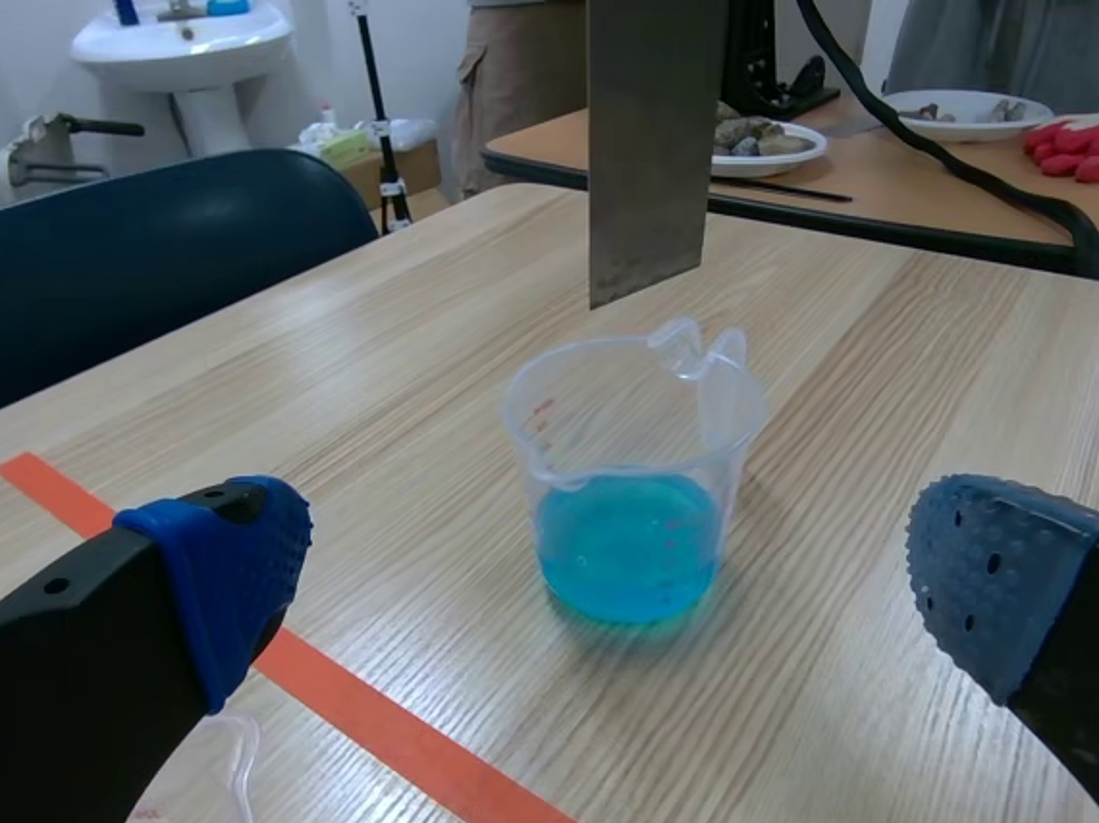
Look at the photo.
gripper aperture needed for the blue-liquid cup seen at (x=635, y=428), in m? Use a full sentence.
The blue-liquid cup seen at (x=635, y=428) is approximately 0.078 m in width.
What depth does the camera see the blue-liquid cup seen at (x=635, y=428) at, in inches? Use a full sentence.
The distance between the lens and the blue-liquid cup seen at (x=635, y=428) is 12.8 in.
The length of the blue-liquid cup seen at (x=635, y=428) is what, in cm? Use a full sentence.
Based on the photo, the length of the blue-liquid cup seen at (x=635, y=428) is estimated at 11.1 cm.
